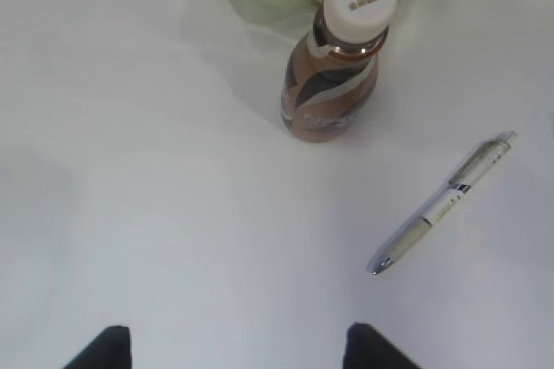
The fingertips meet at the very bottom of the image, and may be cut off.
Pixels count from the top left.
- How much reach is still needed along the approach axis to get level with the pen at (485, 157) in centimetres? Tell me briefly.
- 26.8 centimeters along the approach axis.
